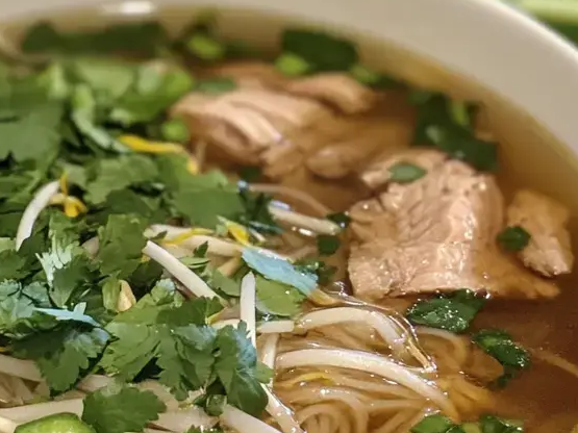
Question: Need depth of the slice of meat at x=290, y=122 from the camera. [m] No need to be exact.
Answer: about 0.44 m

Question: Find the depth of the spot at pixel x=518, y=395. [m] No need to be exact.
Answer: about 0.38 m

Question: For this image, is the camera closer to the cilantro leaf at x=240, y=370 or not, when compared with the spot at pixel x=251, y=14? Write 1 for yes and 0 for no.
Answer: 1

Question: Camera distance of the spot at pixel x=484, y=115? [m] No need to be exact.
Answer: about 0.44 m

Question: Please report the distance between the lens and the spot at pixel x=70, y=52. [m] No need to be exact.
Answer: about 0.47 m

